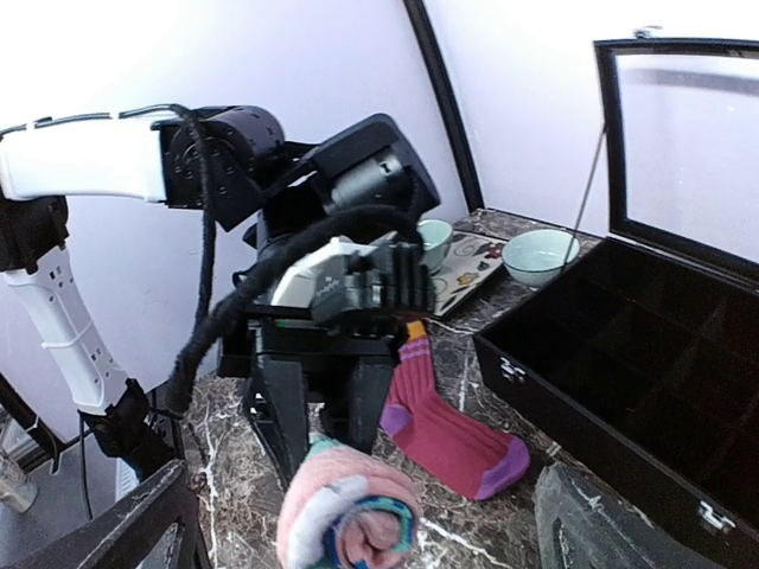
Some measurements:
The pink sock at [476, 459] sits 30.4 cm from the gripper's fingertips.
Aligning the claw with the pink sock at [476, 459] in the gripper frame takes 10.2 cm to the right and 21.7 cm down.
